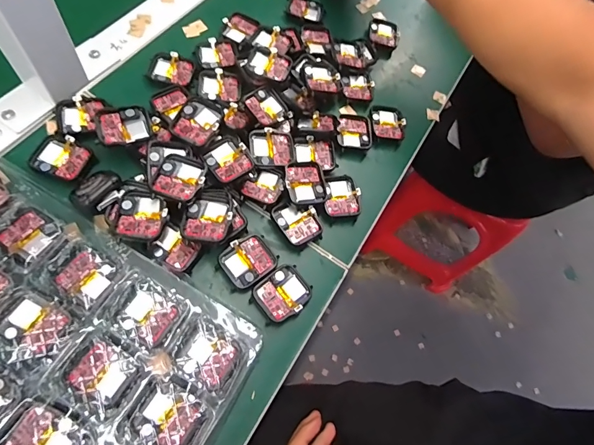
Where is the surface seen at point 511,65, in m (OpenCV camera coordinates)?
(0.187, -0.137, 0.324)

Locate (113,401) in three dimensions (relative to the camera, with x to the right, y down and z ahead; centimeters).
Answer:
(-12.4, 12.2, 25.3)

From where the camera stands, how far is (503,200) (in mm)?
662

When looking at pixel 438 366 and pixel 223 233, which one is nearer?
pixel 223 233

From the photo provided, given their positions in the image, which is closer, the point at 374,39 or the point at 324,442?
the point at 324,442

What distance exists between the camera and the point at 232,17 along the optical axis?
41.2cm

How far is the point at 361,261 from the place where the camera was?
3.689ft

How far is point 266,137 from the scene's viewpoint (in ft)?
1.156

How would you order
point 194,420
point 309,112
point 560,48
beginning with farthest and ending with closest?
point 309,112 → point 560,48 → point 194,420

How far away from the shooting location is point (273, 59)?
1.247 ft

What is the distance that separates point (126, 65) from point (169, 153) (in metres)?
0.129

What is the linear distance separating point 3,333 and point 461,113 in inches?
25.90

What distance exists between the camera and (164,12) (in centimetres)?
40.8

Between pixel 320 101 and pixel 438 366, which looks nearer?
pixel 320 101

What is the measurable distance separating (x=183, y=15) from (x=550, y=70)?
14.33 inches

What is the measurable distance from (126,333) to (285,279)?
0.414ft

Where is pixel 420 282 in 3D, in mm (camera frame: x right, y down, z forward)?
(378, 185, 1137)

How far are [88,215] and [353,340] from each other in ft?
2.791

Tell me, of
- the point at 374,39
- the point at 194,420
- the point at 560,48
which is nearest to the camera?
the point at 194,420

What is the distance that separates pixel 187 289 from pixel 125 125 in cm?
15.5

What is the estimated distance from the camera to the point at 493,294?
1.172 meters

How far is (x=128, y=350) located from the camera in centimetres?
26.4

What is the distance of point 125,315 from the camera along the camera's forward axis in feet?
0.900
